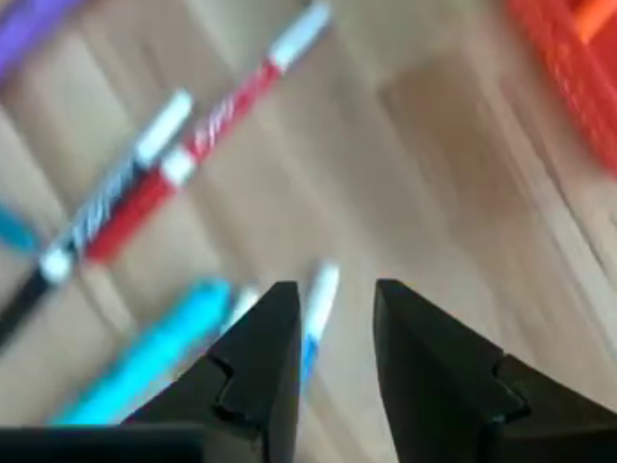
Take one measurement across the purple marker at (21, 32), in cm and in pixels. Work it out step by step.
Physical span ~ 1.6 cm
Edges: (1, 12), (33, 45)
Apparent span = sqrt((33 - 1)**2 + (45 - 12)**2) = 46 px
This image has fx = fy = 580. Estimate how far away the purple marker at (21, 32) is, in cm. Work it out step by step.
Depth = focal length * physical span / apparent span = 580 * 1.6 / 46 = 20.2 cm
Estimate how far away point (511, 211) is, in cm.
23.4
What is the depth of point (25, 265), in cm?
24.1
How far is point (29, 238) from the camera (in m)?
0.235
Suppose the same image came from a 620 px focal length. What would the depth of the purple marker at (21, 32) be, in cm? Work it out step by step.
Depth = focal length * physical span / apparent span = 620 * 1.6 / 46 = 21.6 cm
